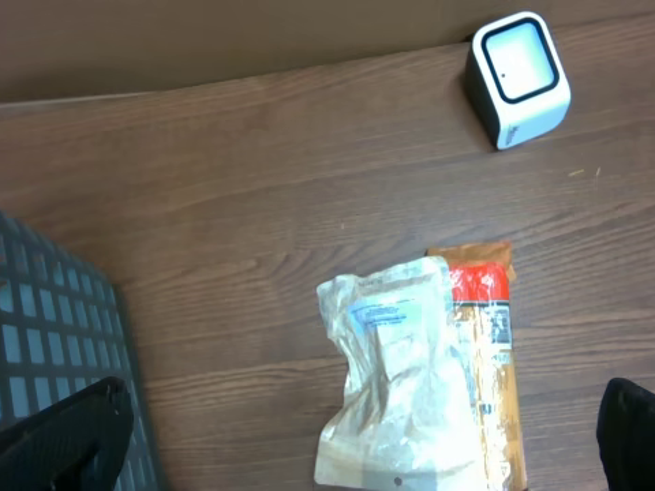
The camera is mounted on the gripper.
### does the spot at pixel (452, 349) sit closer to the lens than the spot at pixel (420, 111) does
yep

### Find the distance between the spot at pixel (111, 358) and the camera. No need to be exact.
Estimated at 45 cm.

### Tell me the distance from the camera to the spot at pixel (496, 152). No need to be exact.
Estimated at 53 cm.

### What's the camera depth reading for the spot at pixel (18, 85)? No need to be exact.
Roughly 64 cm.

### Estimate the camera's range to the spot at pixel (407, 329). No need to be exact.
That's 45 cm.

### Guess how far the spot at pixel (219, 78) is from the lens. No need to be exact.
I'd say 64 cm.

